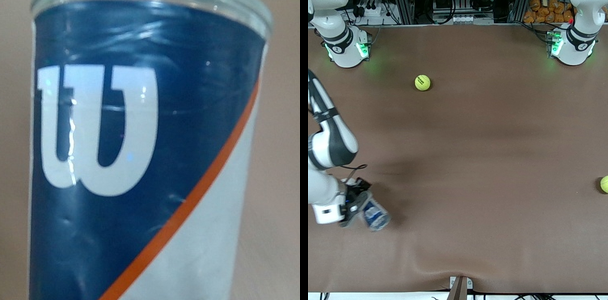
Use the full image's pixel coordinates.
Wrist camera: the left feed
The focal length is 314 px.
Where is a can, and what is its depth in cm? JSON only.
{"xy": [140, 191], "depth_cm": 8.5}
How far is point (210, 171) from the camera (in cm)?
8.9
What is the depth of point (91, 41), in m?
0.081
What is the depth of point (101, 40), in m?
0.080
